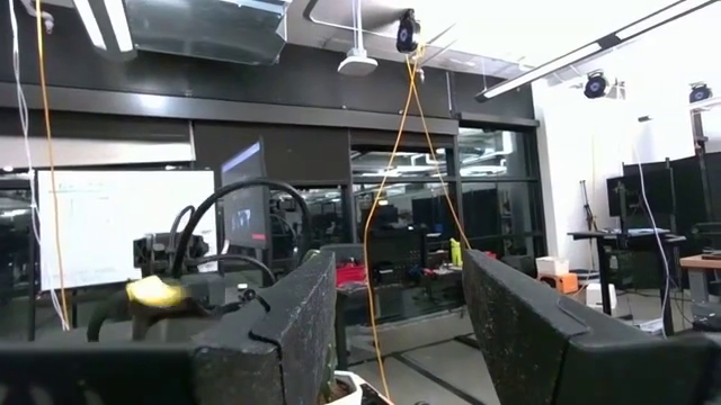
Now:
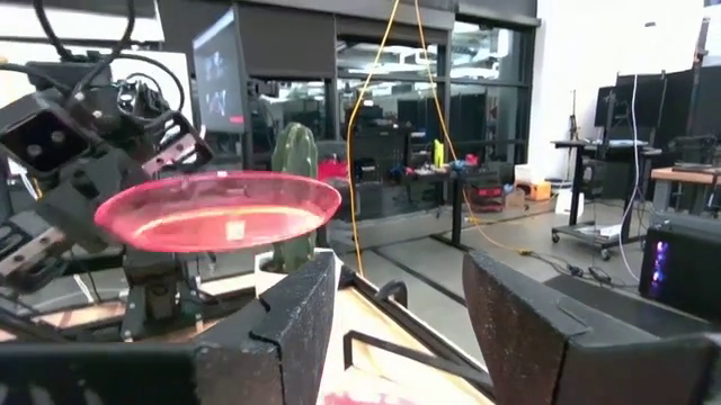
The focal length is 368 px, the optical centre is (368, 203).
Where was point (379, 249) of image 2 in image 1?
[401, 355]
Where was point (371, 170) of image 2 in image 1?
[389, 272]
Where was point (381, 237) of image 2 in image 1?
[403, 342]
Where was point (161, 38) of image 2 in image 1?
[193, 158]
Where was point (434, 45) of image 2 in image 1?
[442, 148]
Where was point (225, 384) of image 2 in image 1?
on the gripper
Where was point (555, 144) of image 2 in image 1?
[573, 236]
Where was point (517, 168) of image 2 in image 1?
[539, 260]
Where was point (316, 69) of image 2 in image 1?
[332, 177]
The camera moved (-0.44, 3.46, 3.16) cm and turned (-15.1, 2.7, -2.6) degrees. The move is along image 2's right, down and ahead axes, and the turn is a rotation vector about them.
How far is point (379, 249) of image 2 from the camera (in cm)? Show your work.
Same point in image 1: (401, 355)
Lens distortion: small
Corrected for the turn = (401, 355) rotated by (15.1, -2.7, 2.6) degrees = (378, 251)
Parallax in y = 251 - 249 = 2 px, too small to triangulate
Depth: about 374.5 cm
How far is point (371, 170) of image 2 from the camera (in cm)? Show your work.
Same point in image 1: (389, 272)
Lens distortion: small
Corrected for the turn = (389, 272) rotated by (15.1, -2.7, 2.6) degrees = (370, 175)
Parallax in y = 175 - 170 = 5 px, too small to triangulate
Depth: about 265.5 cm
